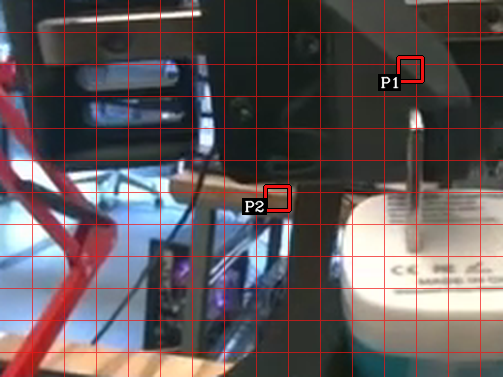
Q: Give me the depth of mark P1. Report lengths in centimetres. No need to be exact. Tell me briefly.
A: 10 cm.
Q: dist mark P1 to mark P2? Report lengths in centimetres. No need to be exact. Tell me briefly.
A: Straight line: 197 cm.
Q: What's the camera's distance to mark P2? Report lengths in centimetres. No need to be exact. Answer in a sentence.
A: It's 206 cm away.
